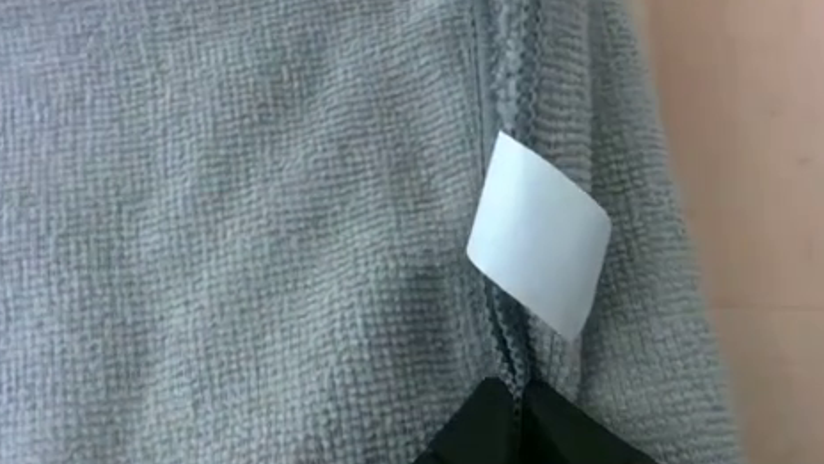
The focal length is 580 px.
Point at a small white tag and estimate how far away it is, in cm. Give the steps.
Position in the image: (540, 226)
Opposite edges: (498, 286), (576, 186)
Size in the image = √((576 - 498)² + (286 - 186)²) = 127 px
Actual size ≈ 2.2 cm
Distance = focal length × actual size / size in the image = 580 × 2.2 / 127 = 10.0 cm
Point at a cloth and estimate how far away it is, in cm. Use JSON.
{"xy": [201, 326], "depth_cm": 11.3}
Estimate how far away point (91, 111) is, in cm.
12.4
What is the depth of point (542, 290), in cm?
9.9
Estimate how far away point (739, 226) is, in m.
0.120
